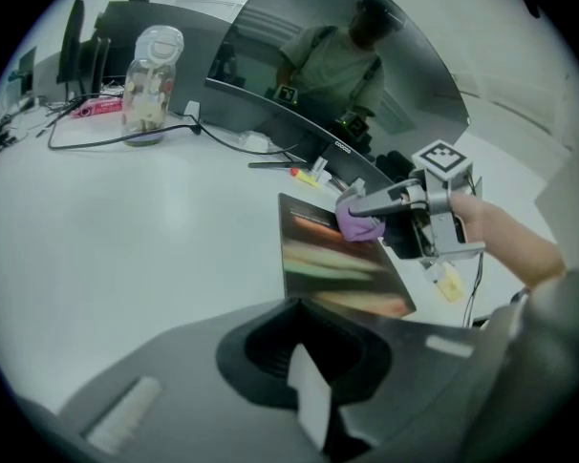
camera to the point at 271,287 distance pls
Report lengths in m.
0.118
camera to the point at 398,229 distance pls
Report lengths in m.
0.196
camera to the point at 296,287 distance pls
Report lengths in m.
0.126
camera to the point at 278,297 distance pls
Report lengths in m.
0.115
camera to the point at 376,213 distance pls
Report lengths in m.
0.182
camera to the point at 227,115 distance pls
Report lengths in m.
0.293
